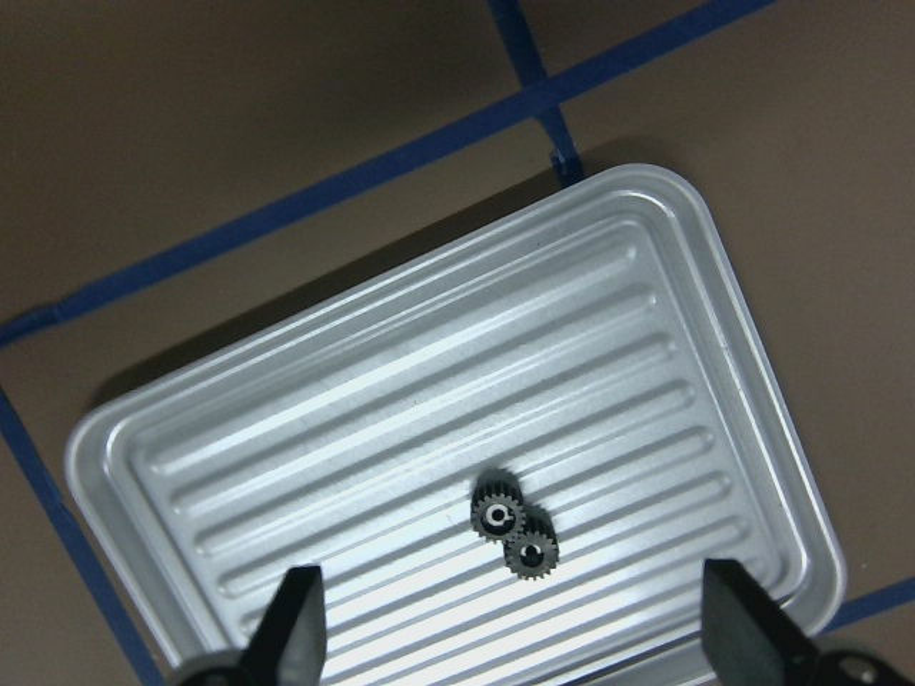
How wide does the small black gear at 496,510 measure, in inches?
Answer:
0.8 inches
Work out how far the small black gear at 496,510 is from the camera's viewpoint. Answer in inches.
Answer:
10.2 inches
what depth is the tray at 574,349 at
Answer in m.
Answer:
0.254 metres
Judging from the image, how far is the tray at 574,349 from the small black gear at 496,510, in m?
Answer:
0.070 metres
